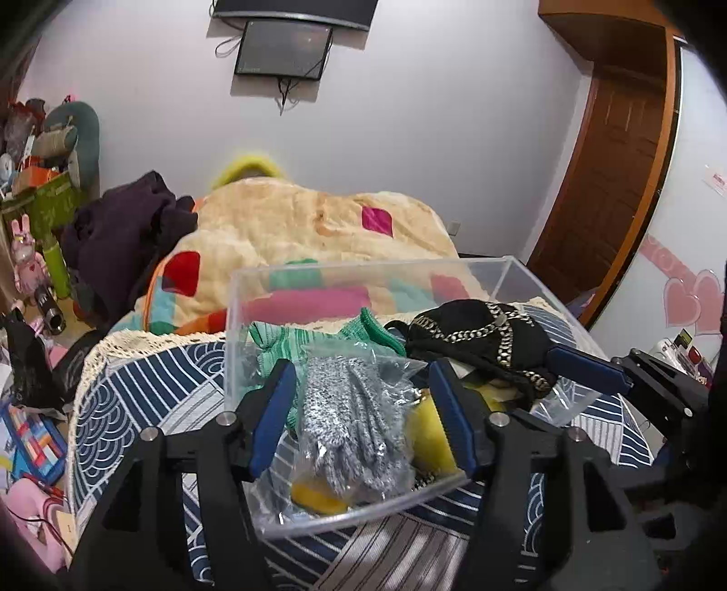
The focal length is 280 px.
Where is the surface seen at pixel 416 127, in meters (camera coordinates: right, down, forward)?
(0.287, -0.908, 1.303)

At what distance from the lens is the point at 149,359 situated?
18.2cm

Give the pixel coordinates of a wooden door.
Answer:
[614, 173]

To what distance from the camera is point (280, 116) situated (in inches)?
43.00

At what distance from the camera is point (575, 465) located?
49 mm

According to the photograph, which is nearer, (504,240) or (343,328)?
(343,328)

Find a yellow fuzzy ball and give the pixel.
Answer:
[432, 432]

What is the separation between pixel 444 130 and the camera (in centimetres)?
134.5

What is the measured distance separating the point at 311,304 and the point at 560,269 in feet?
7.407

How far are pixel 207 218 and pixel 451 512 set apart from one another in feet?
2.137

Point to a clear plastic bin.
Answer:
(514, 268)

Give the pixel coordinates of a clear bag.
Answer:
(350, 423)

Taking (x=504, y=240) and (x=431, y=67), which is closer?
(x=431, y=67)

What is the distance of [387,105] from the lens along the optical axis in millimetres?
1189

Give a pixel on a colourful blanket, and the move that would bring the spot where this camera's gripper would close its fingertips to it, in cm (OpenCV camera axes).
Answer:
(296,232), offset (-14.5, -16.8, 44.8)

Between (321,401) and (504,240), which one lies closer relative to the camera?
(321,401)

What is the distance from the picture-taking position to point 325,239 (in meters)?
0.577

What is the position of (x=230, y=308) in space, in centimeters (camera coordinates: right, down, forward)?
(-7.8, 0.8, 14.9)

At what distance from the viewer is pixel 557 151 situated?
5.227 ft

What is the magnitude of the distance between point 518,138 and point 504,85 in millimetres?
398

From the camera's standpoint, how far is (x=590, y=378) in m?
0.115

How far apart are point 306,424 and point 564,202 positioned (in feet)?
7.923
